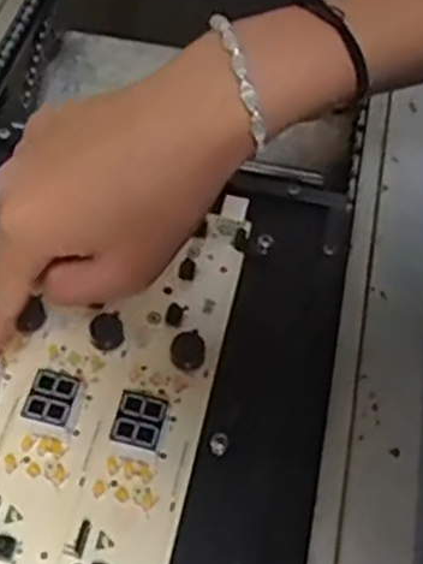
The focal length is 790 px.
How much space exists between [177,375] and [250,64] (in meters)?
0.149

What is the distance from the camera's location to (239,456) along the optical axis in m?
0.361

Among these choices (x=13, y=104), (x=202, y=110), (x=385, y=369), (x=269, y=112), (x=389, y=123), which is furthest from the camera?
(x=13, y=104)

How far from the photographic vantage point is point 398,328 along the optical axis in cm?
38.7

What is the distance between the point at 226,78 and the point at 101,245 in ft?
0.249

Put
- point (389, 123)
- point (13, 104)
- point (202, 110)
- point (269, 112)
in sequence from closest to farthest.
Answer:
point (202, 110)
point (269, 112)
point (389, 123)
point (13, 104)

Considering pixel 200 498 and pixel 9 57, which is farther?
pixel 9 57

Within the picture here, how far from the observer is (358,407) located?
1.214 feet

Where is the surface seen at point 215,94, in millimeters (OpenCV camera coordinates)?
(2, -67, 278)

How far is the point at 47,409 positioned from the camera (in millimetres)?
352

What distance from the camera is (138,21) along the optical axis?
0.652 m

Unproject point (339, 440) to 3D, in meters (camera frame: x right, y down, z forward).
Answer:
(0.056, 0.069, 0.363)

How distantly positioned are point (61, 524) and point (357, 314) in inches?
6.60

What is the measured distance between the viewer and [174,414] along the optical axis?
372 mm

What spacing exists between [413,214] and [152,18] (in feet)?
1.079

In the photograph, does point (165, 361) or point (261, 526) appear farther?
point (165, 361)

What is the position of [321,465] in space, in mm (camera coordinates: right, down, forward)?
(47, 79, 359)

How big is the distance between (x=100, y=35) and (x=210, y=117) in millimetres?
422

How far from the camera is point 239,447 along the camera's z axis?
1.189 feet

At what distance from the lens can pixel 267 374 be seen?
1.256 ft

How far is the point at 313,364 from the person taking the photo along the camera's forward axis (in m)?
0.385

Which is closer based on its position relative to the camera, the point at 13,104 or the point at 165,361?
the point at 165,361
